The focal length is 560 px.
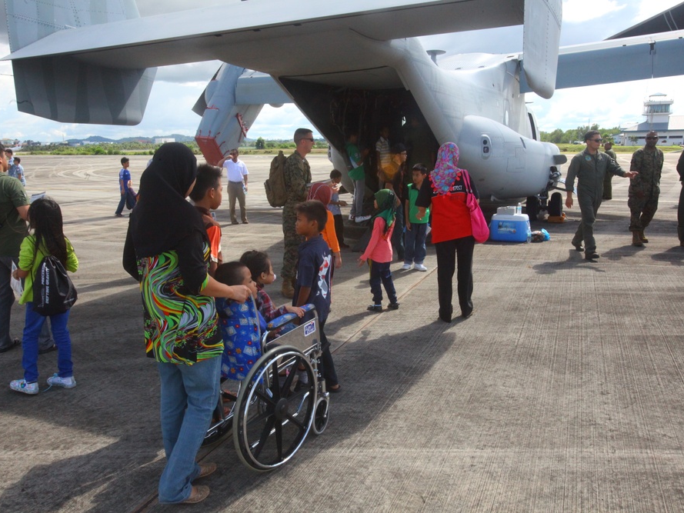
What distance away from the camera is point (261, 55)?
6.80 meters

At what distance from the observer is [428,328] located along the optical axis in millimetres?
5584

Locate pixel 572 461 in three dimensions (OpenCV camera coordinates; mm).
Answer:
(1311, 1167, 3186)

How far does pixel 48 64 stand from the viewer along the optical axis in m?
6.06

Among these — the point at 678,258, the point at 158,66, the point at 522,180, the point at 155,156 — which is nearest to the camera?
the point at 155,156

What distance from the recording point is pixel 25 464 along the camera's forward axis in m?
3.28

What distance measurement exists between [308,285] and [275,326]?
2.34 ft

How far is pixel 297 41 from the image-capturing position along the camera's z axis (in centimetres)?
640

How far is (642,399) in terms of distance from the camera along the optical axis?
13.0 feet

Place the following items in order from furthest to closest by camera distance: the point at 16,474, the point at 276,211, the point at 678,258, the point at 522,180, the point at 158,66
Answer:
the point at 276,211 > the point at 522,180 > the point at 678,258 > the point at 158,66 > the point at 16,474

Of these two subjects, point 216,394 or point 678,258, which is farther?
point 678,258

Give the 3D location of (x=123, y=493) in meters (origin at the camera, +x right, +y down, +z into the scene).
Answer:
(-1.17, 1.26, 2.98)

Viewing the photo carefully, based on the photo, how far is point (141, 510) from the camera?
282 cm

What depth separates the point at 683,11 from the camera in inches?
863

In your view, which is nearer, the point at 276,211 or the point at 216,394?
the point at 216,394

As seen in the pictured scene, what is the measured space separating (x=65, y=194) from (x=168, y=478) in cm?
2100

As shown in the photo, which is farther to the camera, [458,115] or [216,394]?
[458,115]

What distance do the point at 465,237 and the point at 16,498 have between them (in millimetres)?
4343

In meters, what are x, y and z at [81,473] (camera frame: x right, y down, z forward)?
(-1.48, 1.24, 3.18)

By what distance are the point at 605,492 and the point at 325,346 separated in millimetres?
1783

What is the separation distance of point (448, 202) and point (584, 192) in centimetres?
386

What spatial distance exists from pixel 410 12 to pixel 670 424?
4.03m

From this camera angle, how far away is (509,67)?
12297 millimetres
